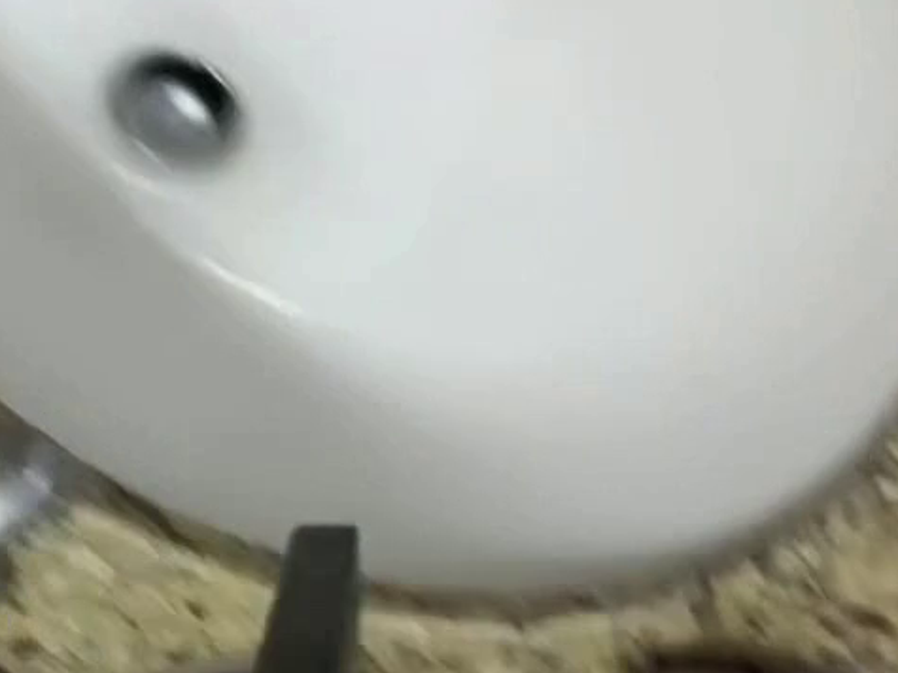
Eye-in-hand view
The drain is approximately 3.9cm in width.
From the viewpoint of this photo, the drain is 41.2cm away.
